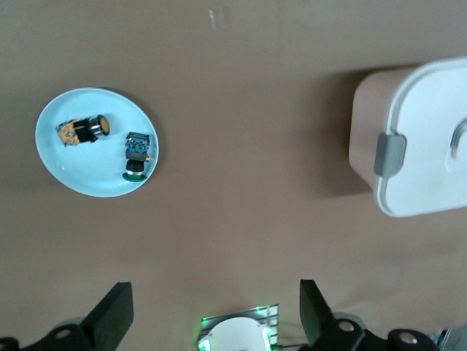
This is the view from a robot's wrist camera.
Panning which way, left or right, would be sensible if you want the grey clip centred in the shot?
right
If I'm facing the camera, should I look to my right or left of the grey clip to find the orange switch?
right
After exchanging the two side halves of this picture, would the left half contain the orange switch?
no
